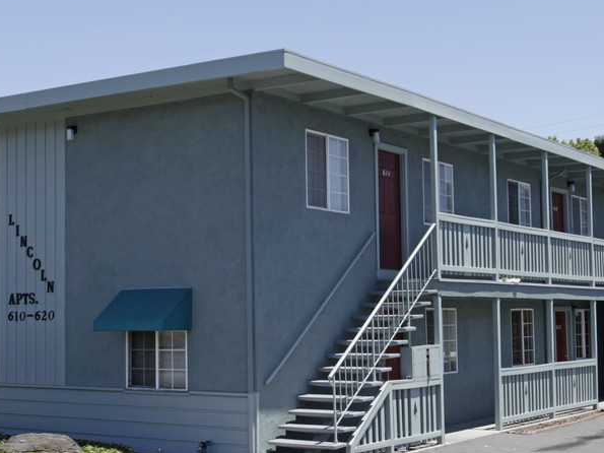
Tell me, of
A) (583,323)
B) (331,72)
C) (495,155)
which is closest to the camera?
(331,72)

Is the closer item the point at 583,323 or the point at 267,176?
the point at 267,176

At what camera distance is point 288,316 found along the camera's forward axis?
1350 centimetres

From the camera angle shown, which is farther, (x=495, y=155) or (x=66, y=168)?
(x=495, y=155)

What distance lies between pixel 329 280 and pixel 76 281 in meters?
3.71

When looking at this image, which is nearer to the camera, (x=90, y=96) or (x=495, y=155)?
(x=90, y=96)

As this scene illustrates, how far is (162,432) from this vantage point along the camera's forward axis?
13510 millimetres

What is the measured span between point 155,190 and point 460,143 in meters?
6.47

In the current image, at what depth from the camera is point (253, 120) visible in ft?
43.1

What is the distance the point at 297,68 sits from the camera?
1205cm

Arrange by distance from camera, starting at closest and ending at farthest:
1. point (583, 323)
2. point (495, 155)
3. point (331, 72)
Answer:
point (331, 72), point (495, 155), point (583, 323)

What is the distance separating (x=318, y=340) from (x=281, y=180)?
2334mm

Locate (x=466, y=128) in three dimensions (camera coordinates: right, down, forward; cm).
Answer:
(271, -161, 1647)

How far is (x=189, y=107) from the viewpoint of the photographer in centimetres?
1364

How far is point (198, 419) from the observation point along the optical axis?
13178mm

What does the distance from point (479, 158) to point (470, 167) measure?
1.34ft

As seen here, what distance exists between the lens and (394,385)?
13466 millimetres

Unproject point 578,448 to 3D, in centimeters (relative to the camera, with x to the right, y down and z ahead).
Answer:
(393, 316, 1430)

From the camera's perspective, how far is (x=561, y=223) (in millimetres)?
22636

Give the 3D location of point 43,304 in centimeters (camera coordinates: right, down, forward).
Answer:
(-388, 116, 1494)

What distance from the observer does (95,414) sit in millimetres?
14203

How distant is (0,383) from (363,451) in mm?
6008

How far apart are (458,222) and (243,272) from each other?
3.99 metres
